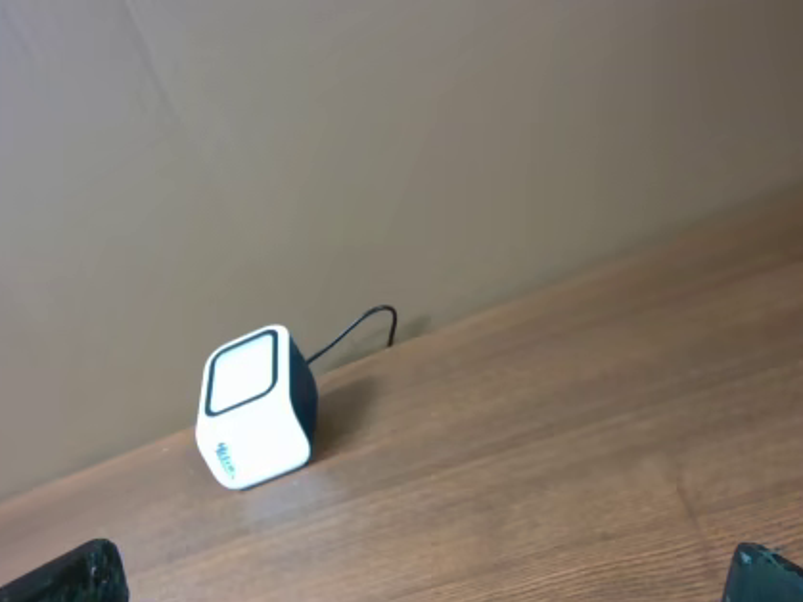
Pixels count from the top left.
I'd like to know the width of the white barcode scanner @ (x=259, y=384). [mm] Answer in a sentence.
The true width of the white barcode scanner @ (x=259, y=384) is 109 mm.

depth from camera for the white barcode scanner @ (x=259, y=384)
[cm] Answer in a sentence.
The white barcode scanner @ (x=259, y=384) is at a depth of 52.1 cm.

